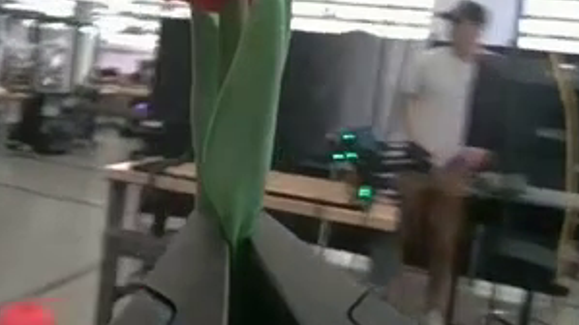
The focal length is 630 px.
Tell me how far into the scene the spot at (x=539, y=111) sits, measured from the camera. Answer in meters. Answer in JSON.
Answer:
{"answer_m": 2.461}
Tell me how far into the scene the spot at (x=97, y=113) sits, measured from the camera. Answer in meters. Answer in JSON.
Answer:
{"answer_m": 5.494}
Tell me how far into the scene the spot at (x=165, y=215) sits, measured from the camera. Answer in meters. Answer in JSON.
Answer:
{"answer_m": 2.852}
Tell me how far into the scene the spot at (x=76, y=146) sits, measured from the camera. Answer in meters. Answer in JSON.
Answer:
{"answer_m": 5.682}
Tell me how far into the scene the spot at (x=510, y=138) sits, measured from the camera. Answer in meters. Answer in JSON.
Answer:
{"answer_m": 2.521}
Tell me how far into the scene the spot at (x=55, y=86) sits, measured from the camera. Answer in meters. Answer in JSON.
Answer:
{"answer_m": 5.155}
